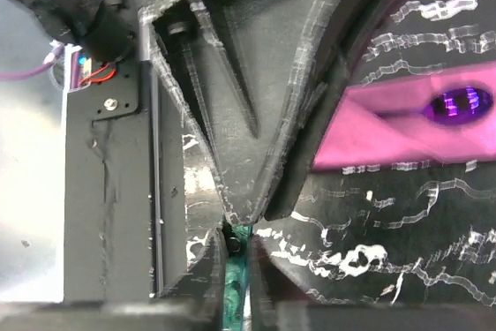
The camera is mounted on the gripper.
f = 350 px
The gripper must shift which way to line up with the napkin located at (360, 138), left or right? right
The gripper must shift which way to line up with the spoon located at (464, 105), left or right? right
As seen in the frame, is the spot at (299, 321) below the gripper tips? yes
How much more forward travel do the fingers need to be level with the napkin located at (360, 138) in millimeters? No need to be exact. approx. 176 millimeters
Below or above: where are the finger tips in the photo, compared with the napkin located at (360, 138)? below
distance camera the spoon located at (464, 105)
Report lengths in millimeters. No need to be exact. approx. 305 millimeters
